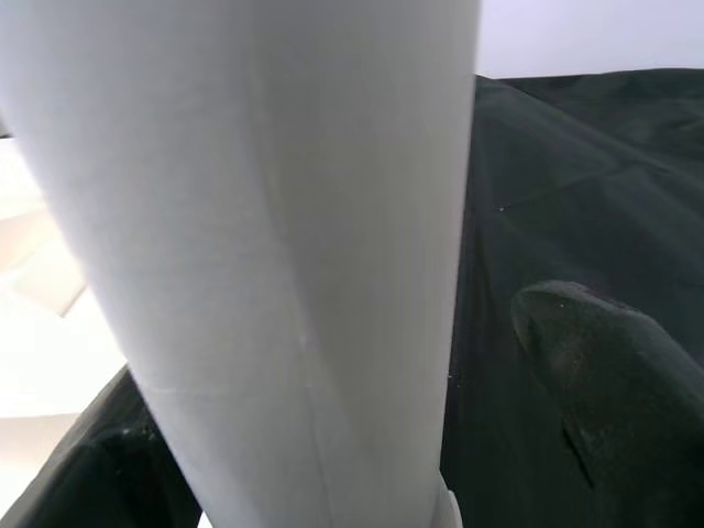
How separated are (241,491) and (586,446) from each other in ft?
0.17

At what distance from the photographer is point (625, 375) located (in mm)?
66

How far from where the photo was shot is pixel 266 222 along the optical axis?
4.1 centimetres

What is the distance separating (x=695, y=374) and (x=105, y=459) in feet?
0.26

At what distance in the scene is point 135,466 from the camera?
56 millimetres

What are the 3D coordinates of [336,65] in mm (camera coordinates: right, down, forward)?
(-1, -16, 38)

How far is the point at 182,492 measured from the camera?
0.06m

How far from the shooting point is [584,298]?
0.08 metres

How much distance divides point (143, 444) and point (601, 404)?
66 mm

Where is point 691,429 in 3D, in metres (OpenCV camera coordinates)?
(0.043, 0.022, 0.057)

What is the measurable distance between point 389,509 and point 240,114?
56 mm

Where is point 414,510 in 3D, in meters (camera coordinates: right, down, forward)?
(0.009, 0.038, 0.067)

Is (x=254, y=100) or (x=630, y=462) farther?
(x=630, y=462)

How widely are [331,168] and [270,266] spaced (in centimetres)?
1.1

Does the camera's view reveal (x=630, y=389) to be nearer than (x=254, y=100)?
No

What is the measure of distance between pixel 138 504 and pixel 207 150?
4.8 centimetres

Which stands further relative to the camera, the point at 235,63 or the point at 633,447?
the point at 633,447

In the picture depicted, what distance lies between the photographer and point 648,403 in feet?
0.20

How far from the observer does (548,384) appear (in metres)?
0.08

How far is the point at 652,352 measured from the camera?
0.07 meters

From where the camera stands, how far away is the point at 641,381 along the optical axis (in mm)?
64
